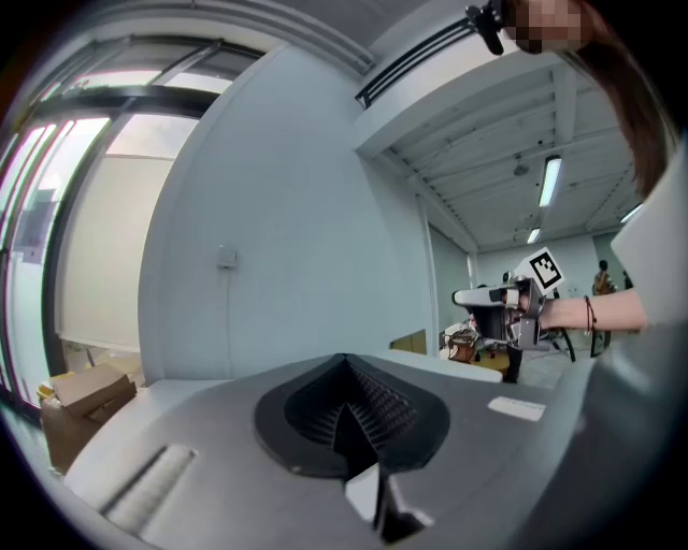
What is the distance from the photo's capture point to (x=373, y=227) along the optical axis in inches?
49.46

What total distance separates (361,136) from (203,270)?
1603 millimetres

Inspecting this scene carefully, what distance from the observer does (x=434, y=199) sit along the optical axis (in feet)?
6.93

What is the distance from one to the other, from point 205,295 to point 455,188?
310.3 centimetres

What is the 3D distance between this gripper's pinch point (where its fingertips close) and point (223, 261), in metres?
0.72

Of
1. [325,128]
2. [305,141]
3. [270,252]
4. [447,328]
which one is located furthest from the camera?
[447,328]

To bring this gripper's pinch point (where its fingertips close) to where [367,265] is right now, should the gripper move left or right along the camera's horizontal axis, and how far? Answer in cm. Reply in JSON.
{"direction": "right", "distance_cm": 17.0}

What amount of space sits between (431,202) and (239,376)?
281.2cm

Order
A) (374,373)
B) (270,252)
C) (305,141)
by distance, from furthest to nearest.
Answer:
(305,141) → (270,252) → (374,373)

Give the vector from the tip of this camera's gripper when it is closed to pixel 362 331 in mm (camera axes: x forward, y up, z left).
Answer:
(924, -333, -128)

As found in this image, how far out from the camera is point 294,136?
91.3 centimetres

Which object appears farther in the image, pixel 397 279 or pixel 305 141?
pixel 397 279

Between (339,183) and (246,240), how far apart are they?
78.4cm

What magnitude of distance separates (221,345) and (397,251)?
55.70 inches

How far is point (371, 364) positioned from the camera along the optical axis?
8.9cm

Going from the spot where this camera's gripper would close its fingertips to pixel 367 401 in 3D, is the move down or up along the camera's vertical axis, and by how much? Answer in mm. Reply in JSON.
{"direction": "down", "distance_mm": 19}

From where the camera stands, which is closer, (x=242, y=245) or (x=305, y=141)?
(x=242, y=245)

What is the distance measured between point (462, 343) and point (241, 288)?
2543 millimetres

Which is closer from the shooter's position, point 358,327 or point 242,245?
point 242,245

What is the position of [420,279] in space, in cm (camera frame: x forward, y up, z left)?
(163.3, -6.8, -84.2)

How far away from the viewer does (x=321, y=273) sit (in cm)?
91.5

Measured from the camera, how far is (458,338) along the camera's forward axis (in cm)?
189.5

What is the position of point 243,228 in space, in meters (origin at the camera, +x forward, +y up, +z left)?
(0.685, 0.216, 0.470)

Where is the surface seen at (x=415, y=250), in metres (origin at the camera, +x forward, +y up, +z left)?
(1.649, 0.246, -0.790)

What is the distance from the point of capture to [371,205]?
1288 millimetres

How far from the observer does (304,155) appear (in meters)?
0.95

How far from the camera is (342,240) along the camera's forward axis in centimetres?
104.2
